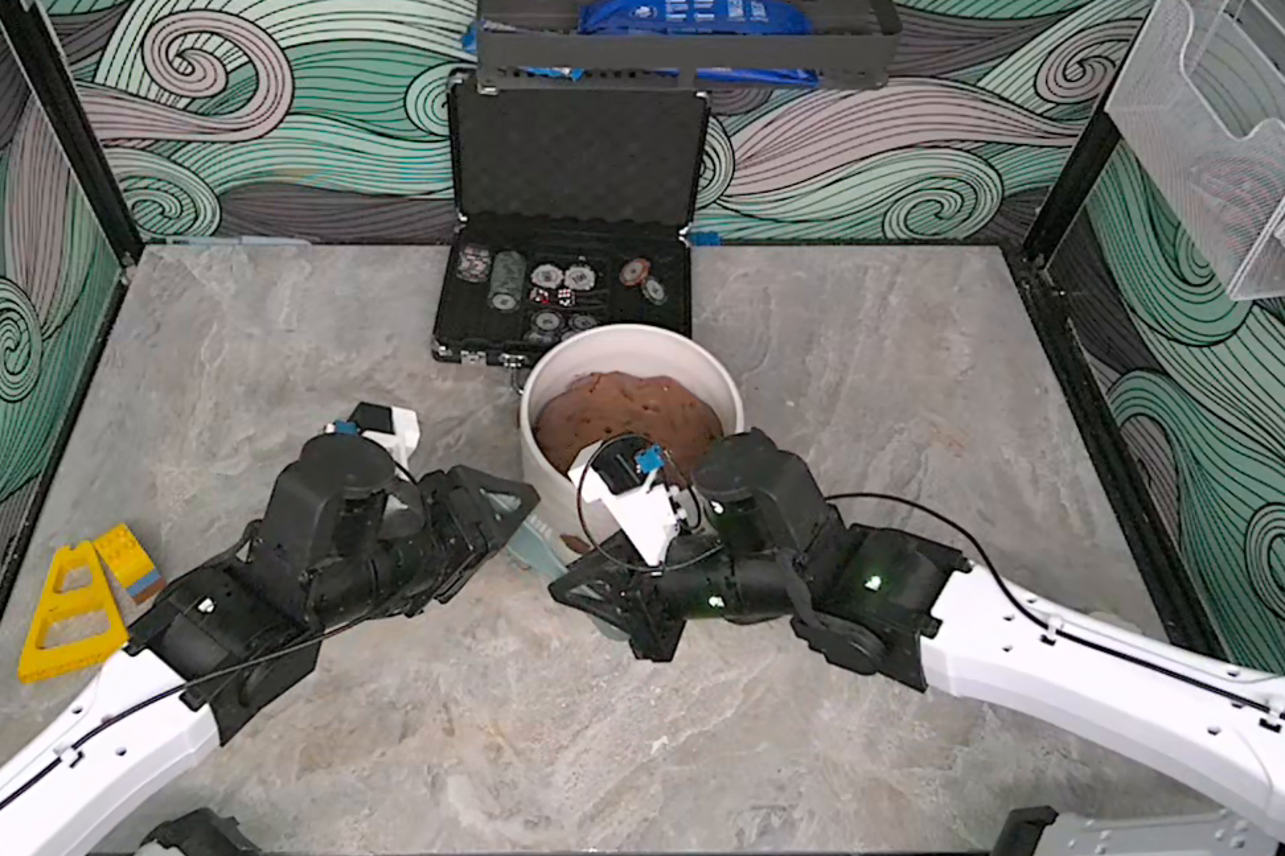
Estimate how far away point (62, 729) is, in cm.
47.7
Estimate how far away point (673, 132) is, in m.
1.097
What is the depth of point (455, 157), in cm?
114.8
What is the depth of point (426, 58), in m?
1.073
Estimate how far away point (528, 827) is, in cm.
79.7
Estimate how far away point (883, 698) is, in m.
0.870
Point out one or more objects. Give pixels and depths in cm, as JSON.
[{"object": "black poker chip case", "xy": [575, 201], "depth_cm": 117.9}, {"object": "black corner frame post", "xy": [103, 202], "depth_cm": 119.5}, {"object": "blue object on shelf", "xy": [603, 15], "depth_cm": 94.9}]
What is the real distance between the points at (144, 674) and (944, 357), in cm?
92.8
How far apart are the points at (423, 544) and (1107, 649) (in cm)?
39.7
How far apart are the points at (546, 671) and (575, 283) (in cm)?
47.7
